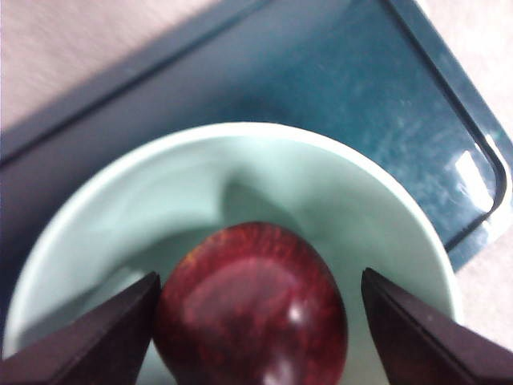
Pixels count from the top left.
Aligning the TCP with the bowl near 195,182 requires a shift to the left.
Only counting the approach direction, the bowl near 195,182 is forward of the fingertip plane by 2.3 cm.
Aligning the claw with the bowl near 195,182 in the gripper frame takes 2.6 cm left and 2.7 cm up.
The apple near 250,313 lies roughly 2.9 cm from the fingertips.
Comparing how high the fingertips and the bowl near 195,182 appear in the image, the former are lower.
